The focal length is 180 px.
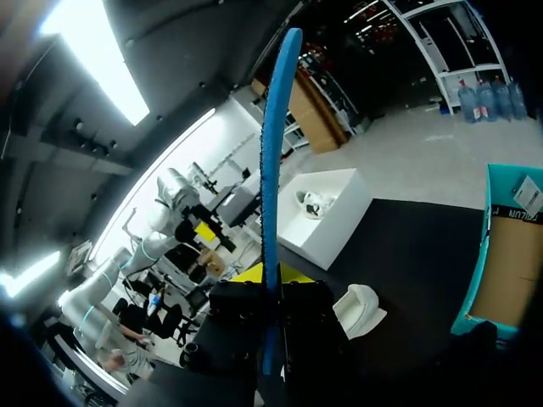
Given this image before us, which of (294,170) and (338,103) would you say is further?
(294,170)

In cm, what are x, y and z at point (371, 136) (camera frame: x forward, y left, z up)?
(253.7, -163.3, 104.9)

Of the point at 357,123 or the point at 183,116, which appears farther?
the point at 183,116

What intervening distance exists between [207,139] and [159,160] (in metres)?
1.398

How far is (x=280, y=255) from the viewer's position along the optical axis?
2.373 feet

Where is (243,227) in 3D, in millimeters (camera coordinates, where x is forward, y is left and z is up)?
(1718, 289, -268)

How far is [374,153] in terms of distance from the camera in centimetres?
215.3

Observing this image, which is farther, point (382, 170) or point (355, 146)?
point (355, 146)

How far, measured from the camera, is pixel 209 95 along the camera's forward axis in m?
4.203

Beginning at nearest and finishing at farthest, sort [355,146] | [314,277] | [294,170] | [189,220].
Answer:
[189,220]
[314,277]
[355,146]
[294,170]

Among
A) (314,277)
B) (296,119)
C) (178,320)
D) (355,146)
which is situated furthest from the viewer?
(296,119)

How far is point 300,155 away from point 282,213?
3.869 metres

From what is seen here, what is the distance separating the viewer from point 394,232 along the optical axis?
16.18 inches

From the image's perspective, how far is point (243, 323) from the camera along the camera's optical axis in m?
0.064

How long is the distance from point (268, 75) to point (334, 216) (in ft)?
15.850

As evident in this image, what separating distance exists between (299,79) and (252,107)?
230.5cm

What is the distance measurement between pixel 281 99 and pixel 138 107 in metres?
2.392

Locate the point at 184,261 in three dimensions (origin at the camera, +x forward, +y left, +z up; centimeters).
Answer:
(366.6, 206.2, -143.9)

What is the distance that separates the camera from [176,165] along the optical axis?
4124 millimetres

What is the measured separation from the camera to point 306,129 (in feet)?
11.279

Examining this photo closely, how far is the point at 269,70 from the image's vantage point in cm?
390.6

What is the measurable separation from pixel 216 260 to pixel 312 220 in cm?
249.8

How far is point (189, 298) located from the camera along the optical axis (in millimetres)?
1705
